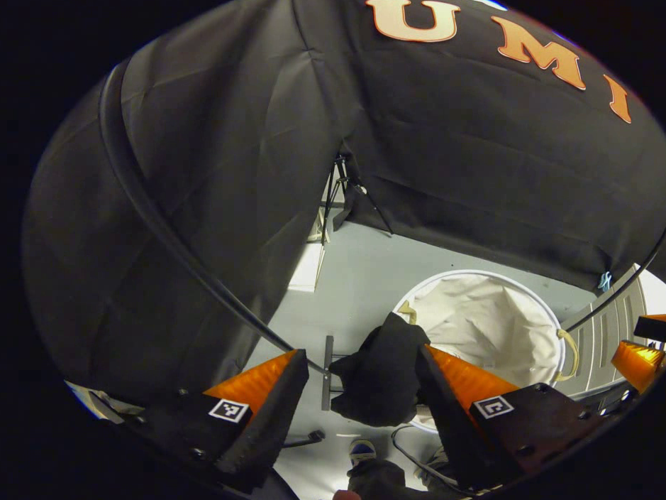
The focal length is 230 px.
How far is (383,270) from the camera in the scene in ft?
2.743

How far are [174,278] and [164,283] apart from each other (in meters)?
0.035

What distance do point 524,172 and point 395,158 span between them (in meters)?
0.525

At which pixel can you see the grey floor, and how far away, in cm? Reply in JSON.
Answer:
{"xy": [359, 280], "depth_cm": 83.1}

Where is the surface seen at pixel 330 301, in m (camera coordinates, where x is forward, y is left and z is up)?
(0.810, 0.013, -0.213)

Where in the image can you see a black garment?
(379, 378)

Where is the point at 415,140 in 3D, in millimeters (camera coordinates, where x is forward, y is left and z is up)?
(732, -302, 476)

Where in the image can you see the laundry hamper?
(547,318)

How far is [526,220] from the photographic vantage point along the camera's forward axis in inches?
25.93

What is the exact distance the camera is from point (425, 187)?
84.7cm

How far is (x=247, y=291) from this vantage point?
0.785 m

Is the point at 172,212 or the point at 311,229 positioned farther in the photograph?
the point at 311,229

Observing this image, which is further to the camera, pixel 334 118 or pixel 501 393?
pixel 334 118

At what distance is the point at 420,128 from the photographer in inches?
26.89

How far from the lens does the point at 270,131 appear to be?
0.660m

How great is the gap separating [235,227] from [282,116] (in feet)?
1.537

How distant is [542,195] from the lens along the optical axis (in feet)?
1.807

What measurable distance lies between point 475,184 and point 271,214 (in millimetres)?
775

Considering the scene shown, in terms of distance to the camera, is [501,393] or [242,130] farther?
[242,130]

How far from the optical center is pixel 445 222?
0.904 meters
